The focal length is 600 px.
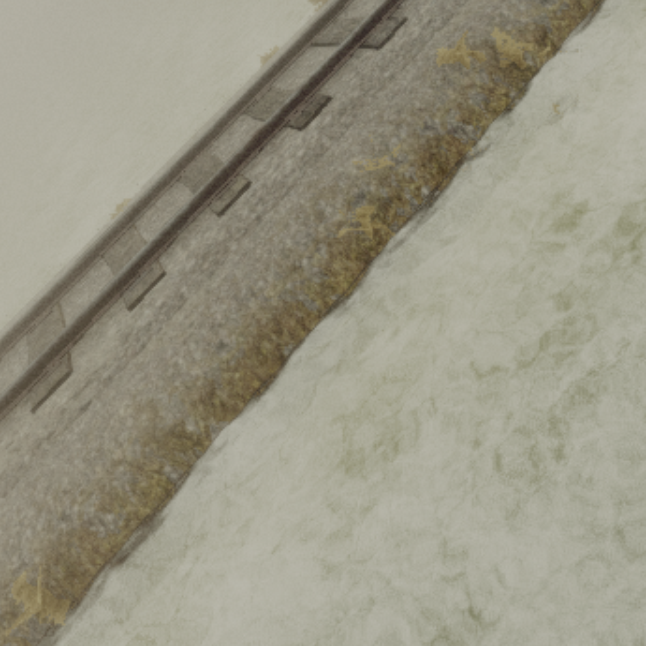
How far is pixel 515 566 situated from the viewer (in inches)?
162

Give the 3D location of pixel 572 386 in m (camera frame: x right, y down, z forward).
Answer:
(1.89, 0.46, 4.46)

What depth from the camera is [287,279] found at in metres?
5.96

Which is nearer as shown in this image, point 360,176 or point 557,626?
point 557,626

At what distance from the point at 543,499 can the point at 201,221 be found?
491 cm

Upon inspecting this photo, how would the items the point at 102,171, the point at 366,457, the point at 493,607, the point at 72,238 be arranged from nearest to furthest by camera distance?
the point at 493,607
the point at 366,457
the point at 72,238
the point at 102,171

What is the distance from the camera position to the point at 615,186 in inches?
202

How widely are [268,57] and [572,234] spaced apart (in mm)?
7643

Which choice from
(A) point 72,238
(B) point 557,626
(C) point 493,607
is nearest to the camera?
(B) point 557,626

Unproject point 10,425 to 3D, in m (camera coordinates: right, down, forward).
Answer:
(-3.35, 1.03, 7.28)

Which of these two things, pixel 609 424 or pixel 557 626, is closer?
pixel 557 626

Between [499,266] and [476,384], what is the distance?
1230 mm

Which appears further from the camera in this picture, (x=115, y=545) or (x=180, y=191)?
(x=180, y=191)

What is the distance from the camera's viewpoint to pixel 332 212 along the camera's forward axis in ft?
19.7

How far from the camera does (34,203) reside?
20.2 metres

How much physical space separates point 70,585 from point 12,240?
1544 cm

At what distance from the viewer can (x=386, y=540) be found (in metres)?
4.89

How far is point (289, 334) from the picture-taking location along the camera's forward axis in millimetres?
5938

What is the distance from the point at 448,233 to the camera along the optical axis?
5.97 metres

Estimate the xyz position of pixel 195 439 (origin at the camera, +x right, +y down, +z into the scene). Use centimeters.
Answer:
(-113, 100, 596)

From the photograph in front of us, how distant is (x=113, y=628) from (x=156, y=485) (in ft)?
4.12
